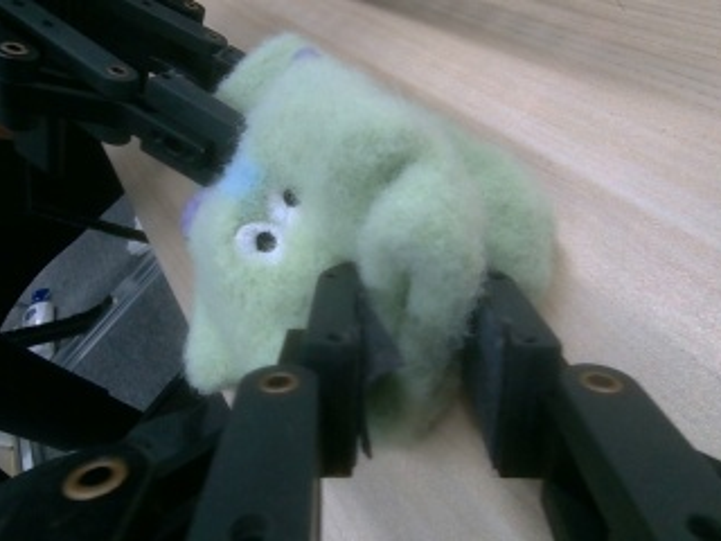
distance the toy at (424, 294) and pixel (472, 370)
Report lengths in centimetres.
1.6
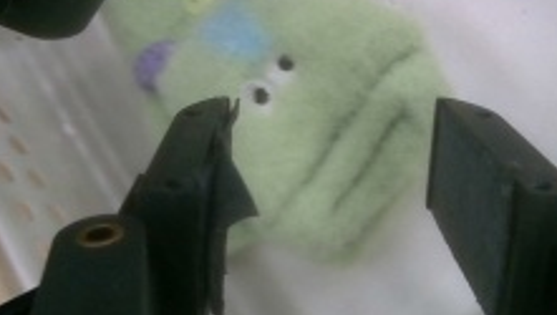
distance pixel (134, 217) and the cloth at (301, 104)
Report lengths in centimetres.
8.0
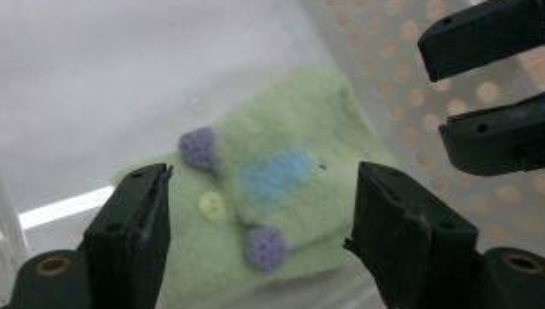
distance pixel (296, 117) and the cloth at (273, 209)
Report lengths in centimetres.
3.7
